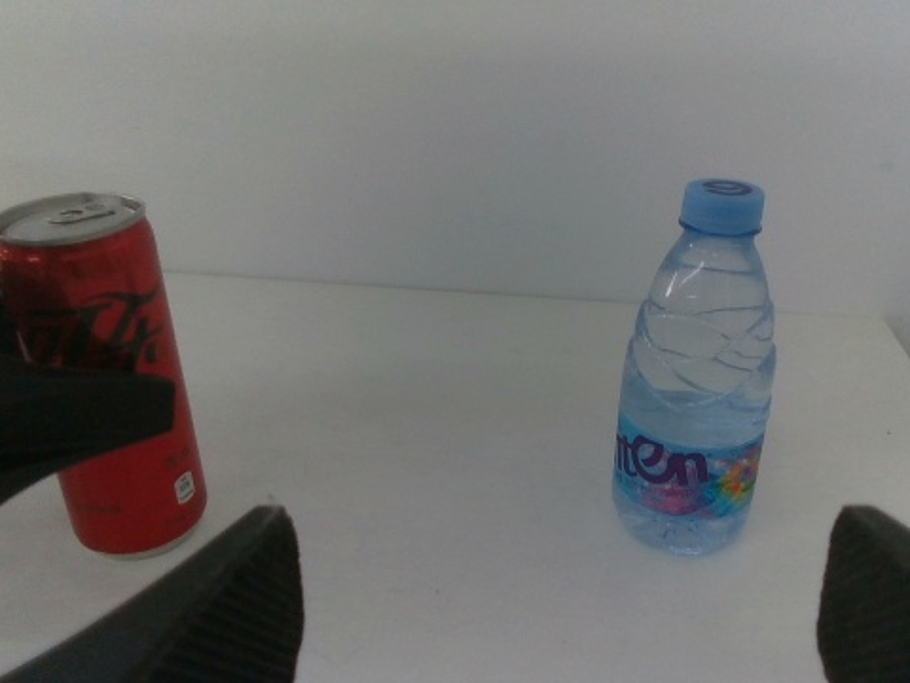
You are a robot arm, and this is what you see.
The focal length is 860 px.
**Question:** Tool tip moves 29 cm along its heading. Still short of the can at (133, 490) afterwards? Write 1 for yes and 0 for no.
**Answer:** 0

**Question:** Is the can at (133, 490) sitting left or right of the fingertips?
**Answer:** left

